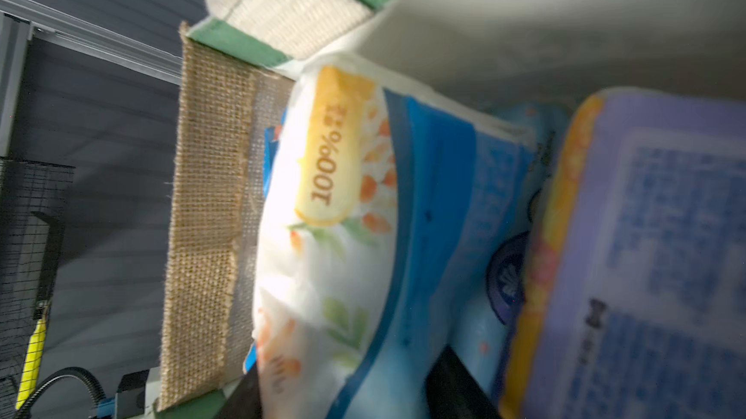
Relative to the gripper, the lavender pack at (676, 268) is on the right.
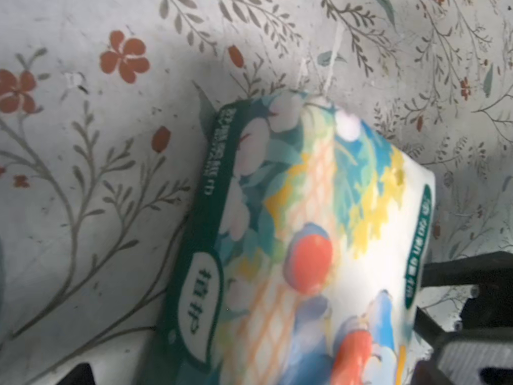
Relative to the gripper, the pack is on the right.
